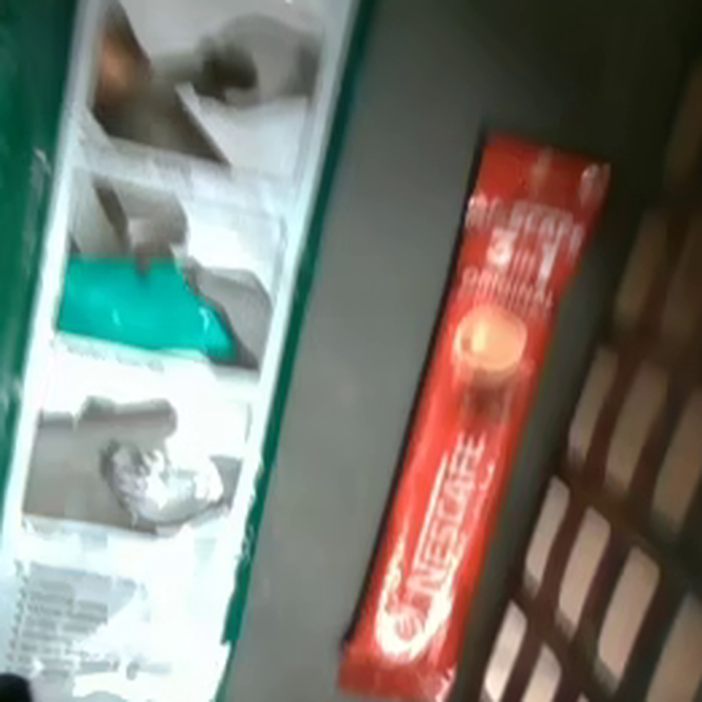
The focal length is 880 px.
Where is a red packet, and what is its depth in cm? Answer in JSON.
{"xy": [536, 197], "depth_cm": 22.8}
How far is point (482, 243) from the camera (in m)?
0.229
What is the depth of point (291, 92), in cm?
21.4
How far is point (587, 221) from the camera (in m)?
0.230
